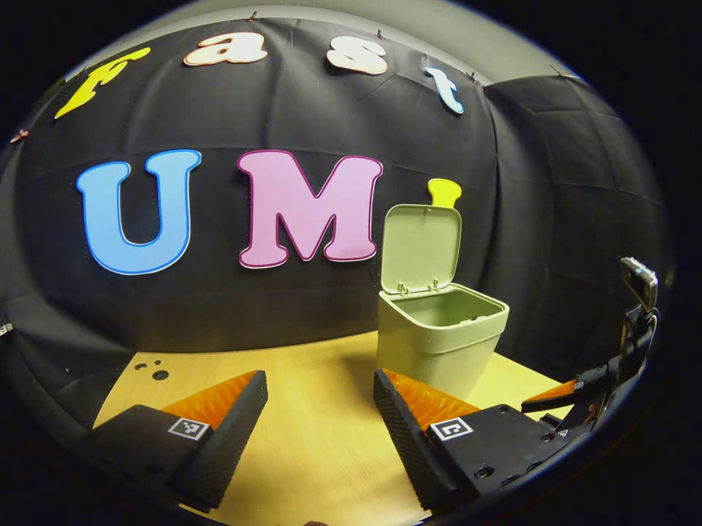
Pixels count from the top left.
### The bin seen at (439, 340) — depth? Tell me briefly.
291 millimetres.

### Nearer to camera: the surface at (221, 144), or the surface at (253, 286)? Tell me briefly.
That's the surface at (221, 144).

### Give me the depth of the surface at (473, 244). Tell me briefly.
That's 797 millimetres.

### What is the true 3D distance from the surface at (257, 437) to the bin seen at (439, 340)? Tell me briefly.
Estimated: 391 millimetres.

